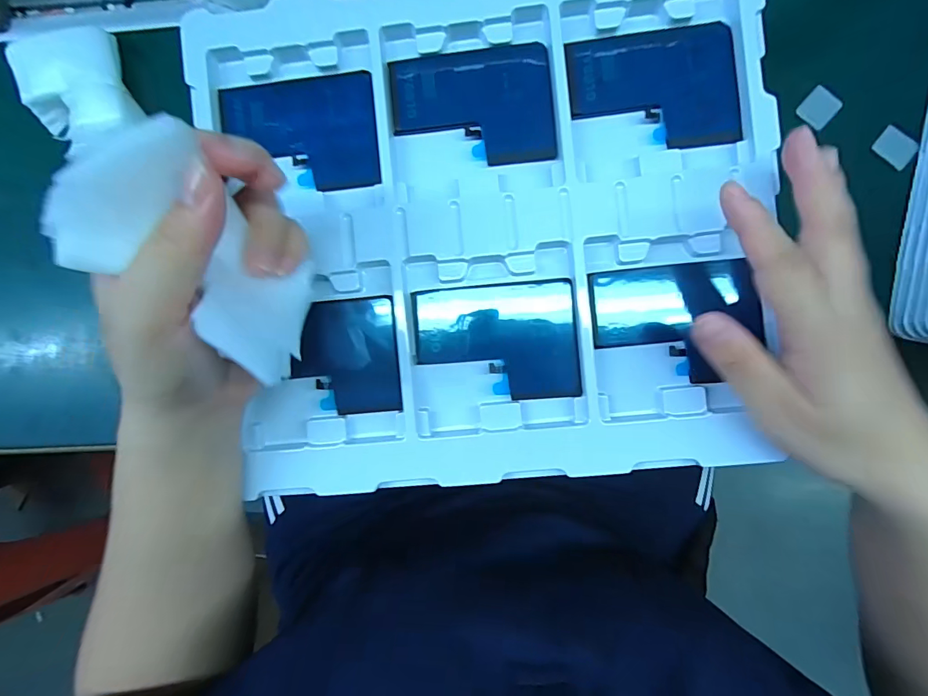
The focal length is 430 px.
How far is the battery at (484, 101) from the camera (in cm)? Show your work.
Edges: (390, 103), (553, 103)
Physical size ≈ 9.2 cm
Size in pixels = 553 - 390 = 163 px
Distance from the camera = focal length * physical size / size in pixels = 430 * 9.2 / 163 = 24.3 cm
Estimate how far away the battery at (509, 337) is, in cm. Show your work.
Edges: (415, 339), (577, 340)
Physical size ≈ 9.1 cm
Size in pixels = sqrt((577 - 415)^2 + (340 - 339)^2) = 162 px
Distance from the camera = focal length * physical size / size in pixels = 430 * 9.1 / 162 = 24.2 cm
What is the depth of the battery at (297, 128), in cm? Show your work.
Edges: (220, 127), (377, 127)
Physical size ≈ 8.9 cm
Size in pixels = 377 - 220 = 157 px
Distance from the camera = focal length * physical size / size in pixels = 430 * 8.9 / 157 = 24.4 cm
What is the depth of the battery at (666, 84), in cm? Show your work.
Edges: (568, 85), (738, 85)
Physical size ≈ 9.4 cm
Size in pixels = 738 - 568 = 170 px
Distance from the camera = focal length * physical size / size in pixels = 430 * 9.4 / 170 = 23.8 cm
